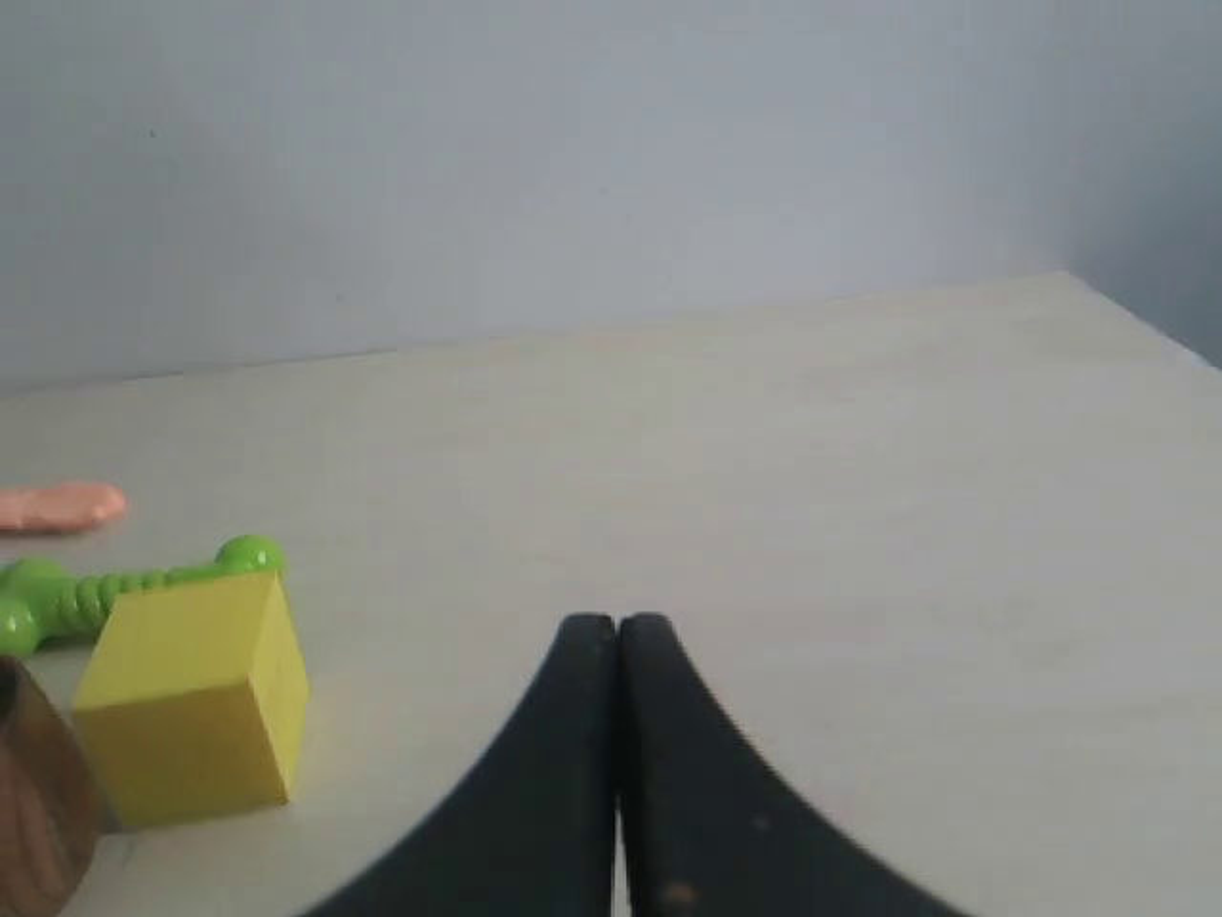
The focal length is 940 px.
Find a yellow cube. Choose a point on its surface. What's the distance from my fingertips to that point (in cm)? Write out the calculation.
Where the fingertips would meet: pixel (619, 685), depth ≈ 12.0 cm
Yellow cube: pixel (188, 707), depth ≈ 32.6 cm
Forward = object depth - fingertip depth = 32.6 - 12.0 = 20.6 cm
Right of the fingertips ≈ -14.5 cm
Down from the fingertips ≈ 6.5 cm
Total distance = √(forward² + right² + down²) = √(20.6² + (-14.5)² + 6.5²) = 26.0 cm
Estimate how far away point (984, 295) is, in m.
0.71
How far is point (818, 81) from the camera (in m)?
0.64
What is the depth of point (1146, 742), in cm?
34.6
